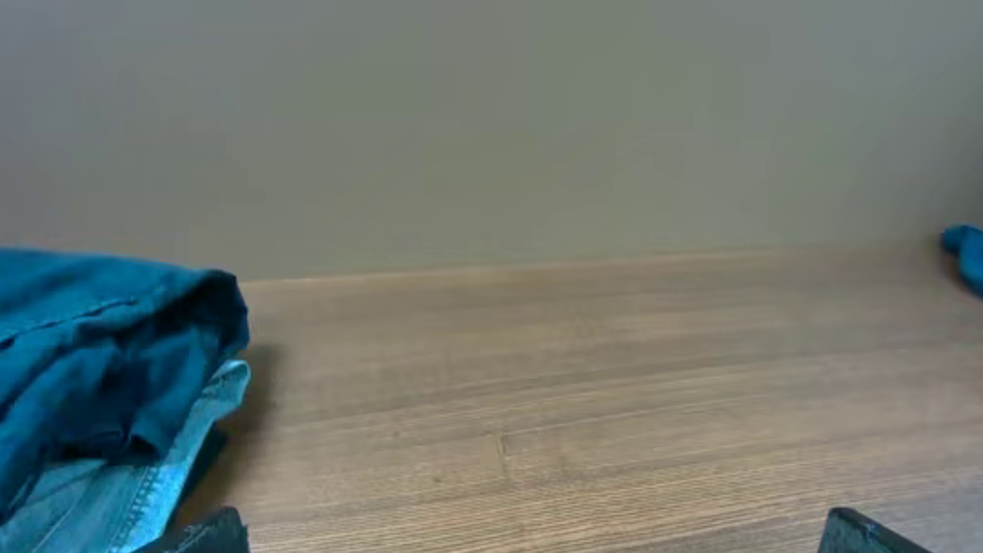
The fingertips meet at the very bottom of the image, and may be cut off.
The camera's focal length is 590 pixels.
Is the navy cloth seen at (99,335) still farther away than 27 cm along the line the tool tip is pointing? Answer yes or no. no
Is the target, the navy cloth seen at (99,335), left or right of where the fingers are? left
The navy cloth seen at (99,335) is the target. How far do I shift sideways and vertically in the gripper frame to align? left by 22.6 cm, then down by 6.3 cm
